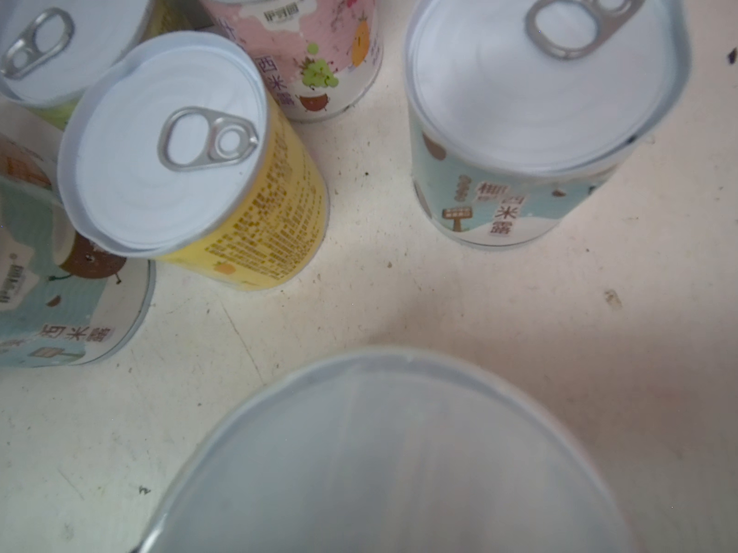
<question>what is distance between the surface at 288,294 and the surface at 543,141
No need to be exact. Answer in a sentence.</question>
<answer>Measured in 3D, the distance from the surface at 288,294 to the surface at 543,141 is 5 inches.</answer>
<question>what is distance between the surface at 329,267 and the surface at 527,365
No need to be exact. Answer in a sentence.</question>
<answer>Measured in 3D, the distance from the surface at 329,267 to the surface at 527,365 is 4 inches.</answer>
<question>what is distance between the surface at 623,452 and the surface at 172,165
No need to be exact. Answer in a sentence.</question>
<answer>Measured in 3D, the distance from the surface at 623,452 to the surface at 172,165 is 7 inches.</answer>
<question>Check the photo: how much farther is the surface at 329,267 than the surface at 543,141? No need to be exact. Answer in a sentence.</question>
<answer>The extra depth of the surface at 329,267 over the surface at 543,141 is 3 inches.</answer>
